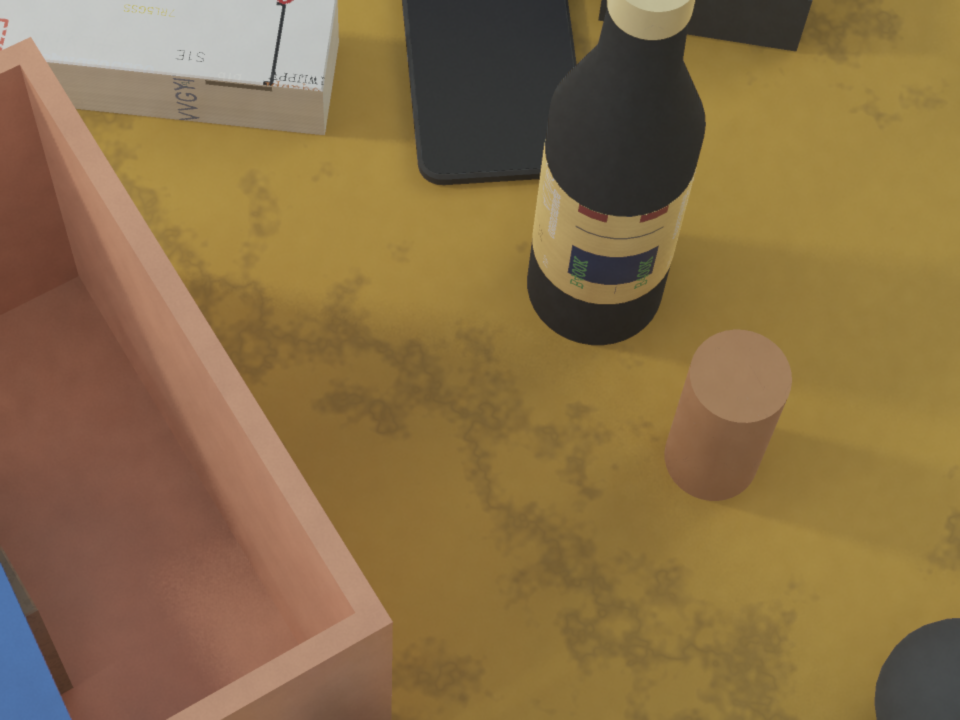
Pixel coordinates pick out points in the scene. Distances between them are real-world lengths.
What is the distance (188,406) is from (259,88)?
18.3cm

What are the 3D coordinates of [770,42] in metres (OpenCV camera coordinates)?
(0.134, -0.147, 0.991)

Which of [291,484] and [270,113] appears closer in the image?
[291,484]

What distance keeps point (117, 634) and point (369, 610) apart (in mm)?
201

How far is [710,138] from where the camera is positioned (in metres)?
0.97

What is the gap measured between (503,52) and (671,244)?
15.9 centimetres

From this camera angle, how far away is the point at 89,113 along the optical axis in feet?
3.17

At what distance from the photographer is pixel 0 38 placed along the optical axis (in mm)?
937

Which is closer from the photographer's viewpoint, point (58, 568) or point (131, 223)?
point (131, 223)

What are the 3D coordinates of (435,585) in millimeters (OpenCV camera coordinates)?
(-18, 92, 878)

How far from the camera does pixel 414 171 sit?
961 millimetres

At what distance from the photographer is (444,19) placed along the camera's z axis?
3.236ft

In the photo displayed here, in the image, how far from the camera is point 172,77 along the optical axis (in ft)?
3.07

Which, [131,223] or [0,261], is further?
[0,261]

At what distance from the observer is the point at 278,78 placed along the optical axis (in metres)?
0.93

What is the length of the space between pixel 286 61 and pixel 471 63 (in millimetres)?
90

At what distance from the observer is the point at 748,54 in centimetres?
99.5

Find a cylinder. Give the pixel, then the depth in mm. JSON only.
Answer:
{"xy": [727, 414], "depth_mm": 826}
